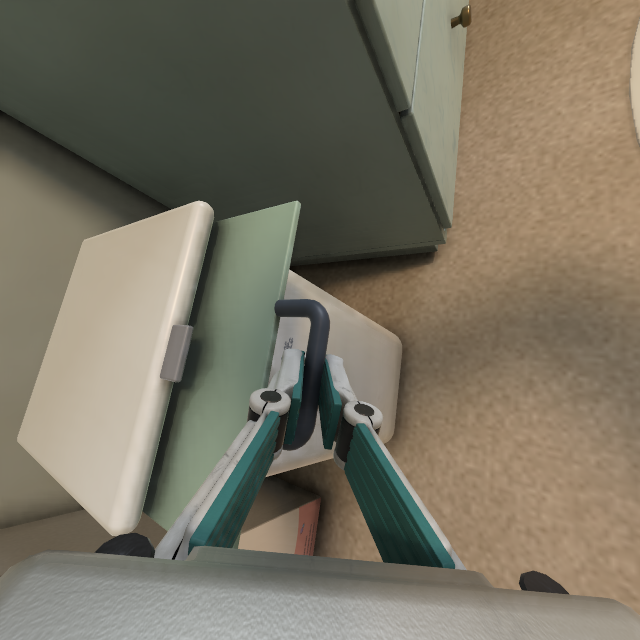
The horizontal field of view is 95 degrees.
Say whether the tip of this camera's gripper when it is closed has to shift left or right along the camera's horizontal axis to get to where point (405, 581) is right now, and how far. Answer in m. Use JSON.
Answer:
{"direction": "right", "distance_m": 0.019}

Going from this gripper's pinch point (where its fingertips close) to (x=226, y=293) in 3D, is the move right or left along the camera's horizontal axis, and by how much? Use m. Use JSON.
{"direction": "left", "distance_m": 0.069}

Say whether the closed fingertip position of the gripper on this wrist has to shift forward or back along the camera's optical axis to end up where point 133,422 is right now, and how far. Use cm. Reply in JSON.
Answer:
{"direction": "forward", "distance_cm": 3.5}

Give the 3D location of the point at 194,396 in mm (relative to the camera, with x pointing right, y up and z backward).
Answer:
(-95, -58, -221)

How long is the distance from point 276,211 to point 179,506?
22.2cm

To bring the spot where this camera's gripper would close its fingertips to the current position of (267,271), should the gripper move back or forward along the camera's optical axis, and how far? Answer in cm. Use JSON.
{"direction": "forward", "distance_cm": 4.3}

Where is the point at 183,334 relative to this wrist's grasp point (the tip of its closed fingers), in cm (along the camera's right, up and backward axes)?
(-9.1, 2.6, -3.7)

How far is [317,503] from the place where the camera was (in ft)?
2.18

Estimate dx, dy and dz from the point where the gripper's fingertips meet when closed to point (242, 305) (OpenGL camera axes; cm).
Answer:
(-5.2, 4.7, -4.9)

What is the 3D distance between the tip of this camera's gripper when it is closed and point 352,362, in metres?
0.29

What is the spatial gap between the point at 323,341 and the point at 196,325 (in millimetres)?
126

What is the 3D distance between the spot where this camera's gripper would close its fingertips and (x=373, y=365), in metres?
0.37

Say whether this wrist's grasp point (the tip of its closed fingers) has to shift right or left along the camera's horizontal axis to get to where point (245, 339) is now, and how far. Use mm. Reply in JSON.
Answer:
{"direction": "left", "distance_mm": 47}

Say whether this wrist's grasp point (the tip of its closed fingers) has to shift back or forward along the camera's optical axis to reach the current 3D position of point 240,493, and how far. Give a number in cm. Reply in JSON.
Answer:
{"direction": "back", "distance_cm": 9.0}

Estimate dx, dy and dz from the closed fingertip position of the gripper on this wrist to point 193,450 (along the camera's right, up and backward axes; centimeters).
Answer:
(-8.5, -5.7, -3.9)

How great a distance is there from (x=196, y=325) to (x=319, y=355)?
0.415 ft

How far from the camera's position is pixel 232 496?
0.07 metres

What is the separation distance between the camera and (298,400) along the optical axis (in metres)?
0.13

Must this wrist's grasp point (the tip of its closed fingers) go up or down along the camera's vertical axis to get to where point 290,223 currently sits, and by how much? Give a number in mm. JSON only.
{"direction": "up", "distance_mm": 105}

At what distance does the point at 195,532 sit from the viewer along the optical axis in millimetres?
63
